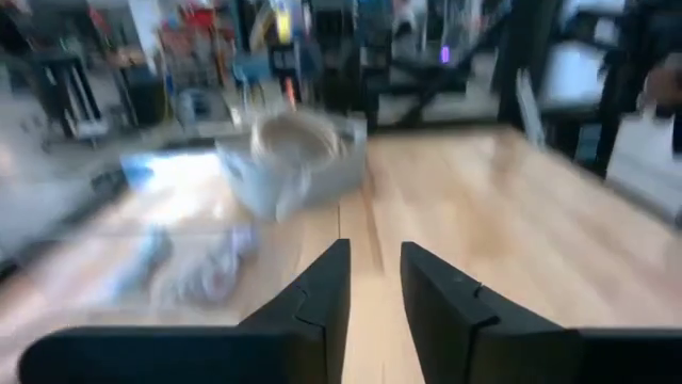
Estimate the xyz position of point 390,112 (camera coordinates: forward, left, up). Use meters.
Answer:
(0.617, -0.083, 0.148)

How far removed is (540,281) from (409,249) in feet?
0.750

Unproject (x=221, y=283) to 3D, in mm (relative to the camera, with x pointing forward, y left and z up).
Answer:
(303, 108, -77)

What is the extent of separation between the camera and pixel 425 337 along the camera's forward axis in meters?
0.082

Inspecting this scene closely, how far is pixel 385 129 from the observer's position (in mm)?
559

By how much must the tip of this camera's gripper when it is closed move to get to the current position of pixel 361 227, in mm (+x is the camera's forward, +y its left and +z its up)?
(242, -8, -14)

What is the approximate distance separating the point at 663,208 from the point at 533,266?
6.56 inches

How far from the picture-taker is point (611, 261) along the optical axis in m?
0.283

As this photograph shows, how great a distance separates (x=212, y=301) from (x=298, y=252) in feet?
0.282

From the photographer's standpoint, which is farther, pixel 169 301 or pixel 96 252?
pixel 96 252

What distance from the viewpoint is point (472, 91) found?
0.679 meters

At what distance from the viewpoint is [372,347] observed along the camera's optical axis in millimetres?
239

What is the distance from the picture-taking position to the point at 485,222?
341 mm

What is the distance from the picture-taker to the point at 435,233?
0.334 metres

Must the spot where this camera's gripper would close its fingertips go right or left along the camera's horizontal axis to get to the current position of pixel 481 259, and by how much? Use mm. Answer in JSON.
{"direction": "right", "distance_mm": 109}

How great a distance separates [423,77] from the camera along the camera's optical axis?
710 millimetres

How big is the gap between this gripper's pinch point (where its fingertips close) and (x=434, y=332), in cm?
3.7

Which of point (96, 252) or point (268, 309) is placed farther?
point (96, 252)

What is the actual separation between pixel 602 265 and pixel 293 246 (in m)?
0.268

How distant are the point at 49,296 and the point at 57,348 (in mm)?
365

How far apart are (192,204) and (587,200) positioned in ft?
1.446

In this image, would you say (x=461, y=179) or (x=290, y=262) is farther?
(x=461, y=179)

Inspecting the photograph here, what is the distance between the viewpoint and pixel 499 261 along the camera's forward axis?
296mm

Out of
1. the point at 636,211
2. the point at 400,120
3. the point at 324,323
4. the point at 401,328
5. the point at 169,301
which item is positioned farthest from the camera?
the point at 400,120

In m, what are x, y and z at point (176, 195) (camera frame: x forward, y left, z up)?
(0.436, 0.212, 0.000)

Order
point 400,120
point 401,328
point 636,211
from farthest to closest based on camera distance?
point 400,120
point 636,211
point 401,328

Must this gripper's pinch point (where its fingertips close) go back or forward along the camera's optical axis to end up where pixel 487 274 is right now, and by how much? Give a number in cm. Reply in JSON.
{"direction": "forward", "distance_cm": 17.5}
